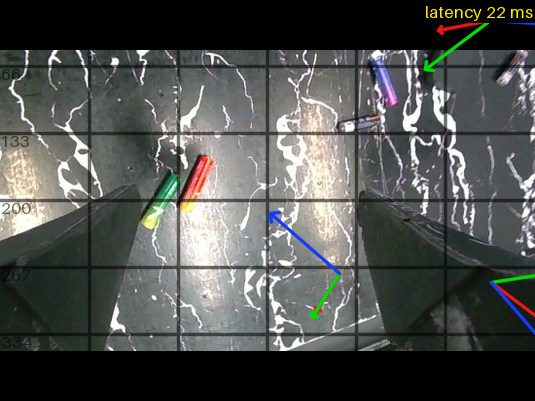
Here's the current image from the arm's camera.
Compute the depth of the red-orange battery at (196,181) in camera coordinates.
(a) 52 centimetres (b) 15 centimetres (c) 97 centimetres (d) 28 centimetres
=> d
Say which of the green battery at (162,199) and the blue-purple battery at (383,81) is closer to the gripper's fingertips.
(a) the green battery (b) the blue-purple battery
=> a
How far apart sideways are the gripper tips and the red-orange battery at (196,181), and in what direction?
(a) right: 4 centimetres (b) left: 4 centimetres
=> b
